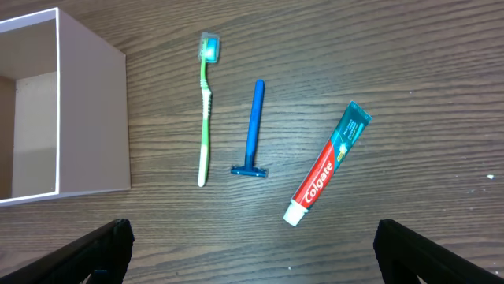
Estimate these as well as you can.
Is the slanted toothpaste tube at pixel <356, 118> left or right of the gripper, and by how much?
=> Approximately 0.114 m right.
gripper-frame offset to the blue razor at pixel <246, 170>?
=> The gripper should go 0.005 m left, 0.080 m down and 0.180 m forward.
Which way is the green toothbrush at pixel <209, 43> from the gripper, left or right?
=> Left.
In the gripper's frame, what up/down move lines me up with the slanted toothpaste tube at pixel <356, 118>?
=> Move 0.022 m down.
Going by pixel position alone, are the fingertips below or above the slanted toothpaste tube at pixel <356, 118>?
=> The fingertips appear below the slanted toothpaste tube at pixel <356, 118> in the 2D image.
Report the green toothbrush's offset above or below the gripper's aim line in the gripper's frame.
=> Around 0.049 m up, I think.
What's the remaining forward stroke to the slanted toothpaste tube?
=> Approximately 0.190 m.
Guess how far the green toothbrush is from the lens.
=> That's 0.321 m.
